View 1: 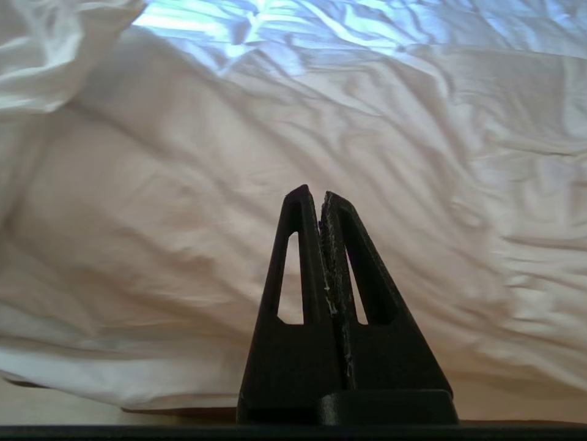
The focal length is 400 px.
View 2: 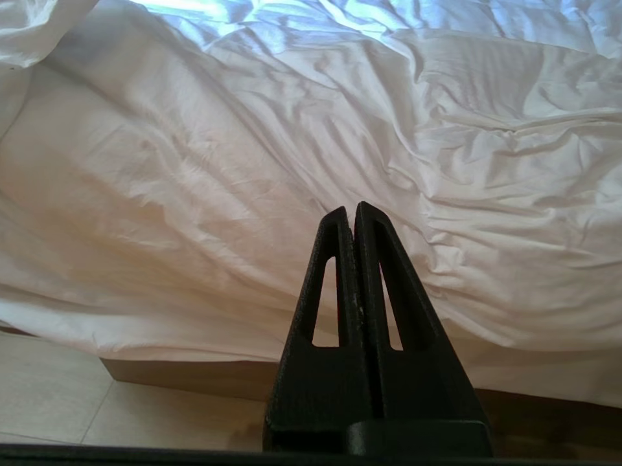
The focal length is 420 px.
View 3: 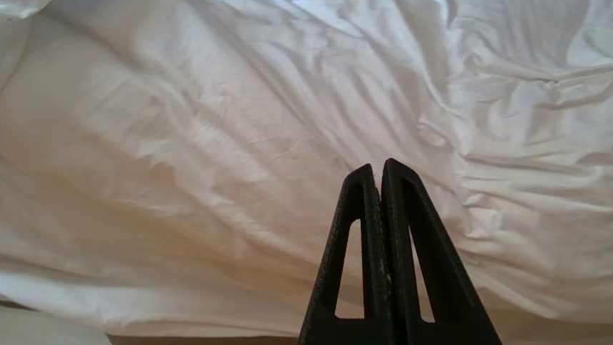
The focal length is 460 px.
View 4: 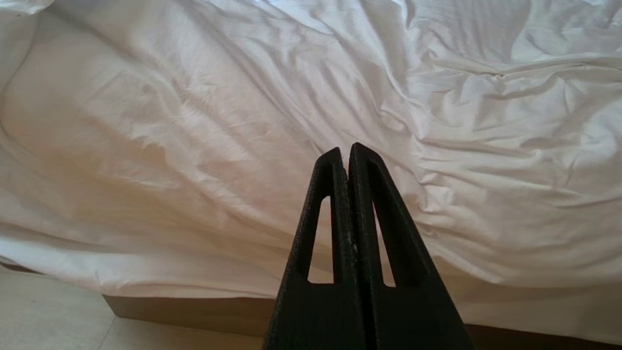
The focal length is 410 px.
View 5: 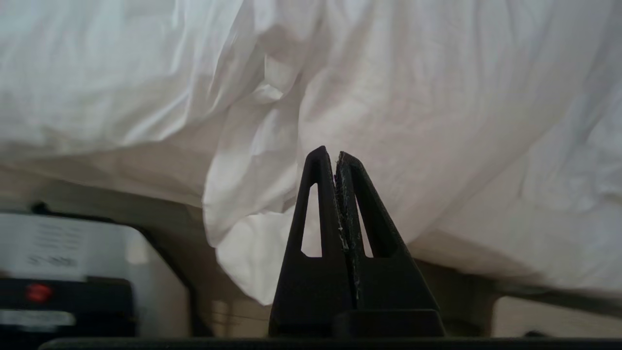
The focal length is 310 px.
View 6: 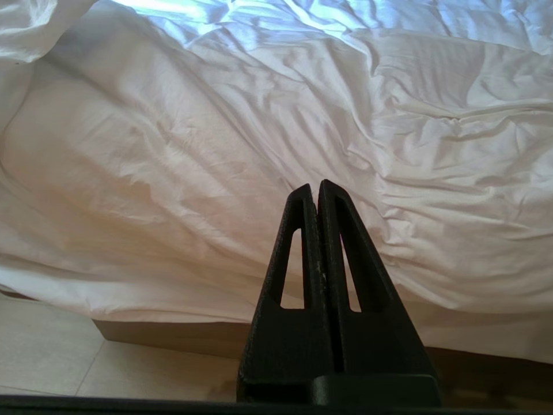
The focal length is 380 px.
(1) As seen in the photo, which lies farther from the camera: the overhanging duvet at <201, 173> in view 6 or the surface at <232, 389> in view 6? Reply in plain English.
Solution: the surface at <232, 389> in view 6
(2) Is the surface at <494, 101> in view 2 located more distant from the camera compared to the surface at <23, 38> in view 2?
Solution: yes
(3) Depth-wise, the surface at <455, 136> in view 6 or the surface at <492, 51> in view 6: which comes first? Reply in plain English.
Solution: The surface at <455, 136> in view 6 is nearer.
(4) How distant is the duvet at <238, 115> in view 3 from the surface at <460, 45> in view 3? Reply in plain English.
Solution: 25.1 cm or so.
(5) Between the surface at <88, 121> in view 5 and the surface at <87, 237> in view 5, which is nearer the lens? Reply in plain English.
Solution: The closer one is the surface at <88, 121> in view 5.
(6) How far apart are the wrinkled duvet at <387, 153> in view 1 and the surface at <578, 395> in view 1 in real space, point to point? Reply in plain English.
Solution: roughly 33.9 cm
